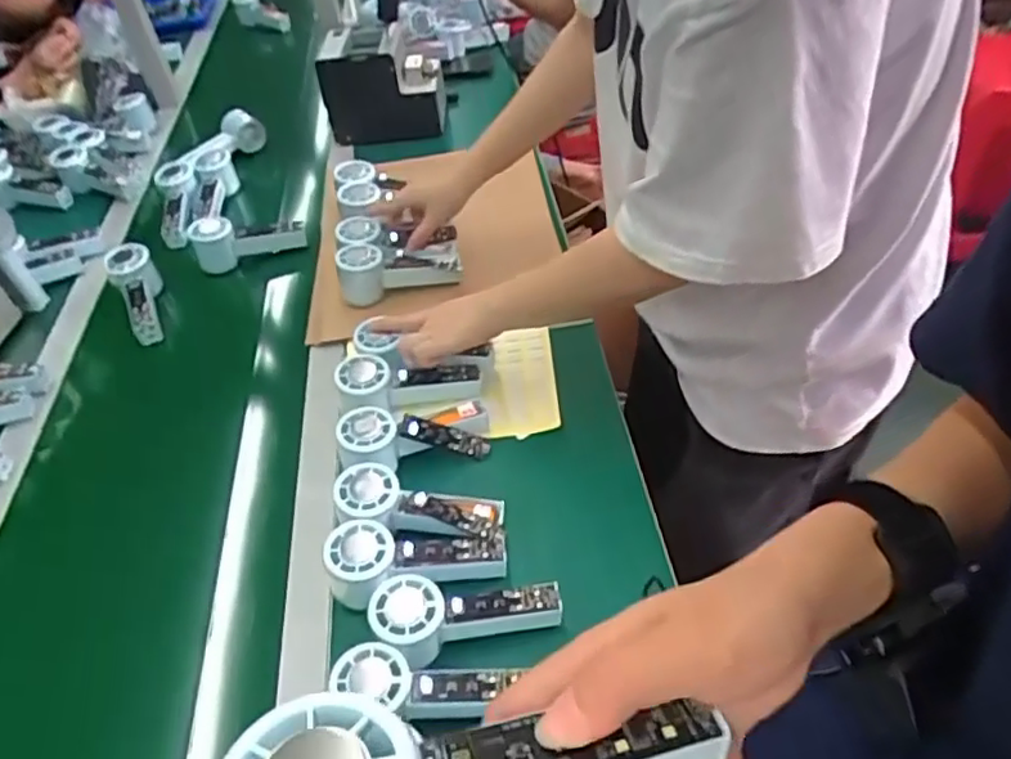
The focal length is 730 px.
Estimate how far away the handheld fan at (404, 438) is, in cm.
72.7
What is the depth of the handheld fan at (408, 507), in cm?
66.5
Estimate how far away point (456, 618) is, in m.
0.575
